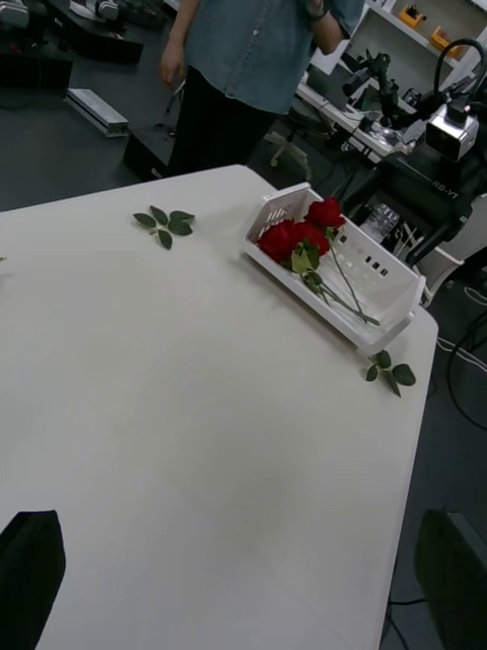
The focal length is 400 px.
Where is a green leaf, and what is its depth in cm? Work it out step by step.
Location: (405, 376)
Edges: (398, 365), (408, 385)
Apparent span = sqrt((408 - 398)**2 + (385 - 365)**2) = 22 px
Real span ~ 4.4 cm
Distance from the camera = focal length * real span / apparent span = 400 * 4.4 / 22 = 80.0 cm
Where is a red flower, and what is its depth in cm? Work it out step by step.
Location: (329, 213)
Edges: (319, 201), (327, 227)
Apparent span = sqrt((327 - 319)**2 + (227 - 201)**2) = 27 px
Real span ~ 5.9 cm
Distance from the camera = focal length * real span / apparent span = 400 * 5.9 / 27 = 87.4 cm
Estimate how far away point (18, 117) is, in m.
2.17
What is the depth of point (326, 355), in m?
0.73
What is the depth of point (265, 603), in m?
0.40
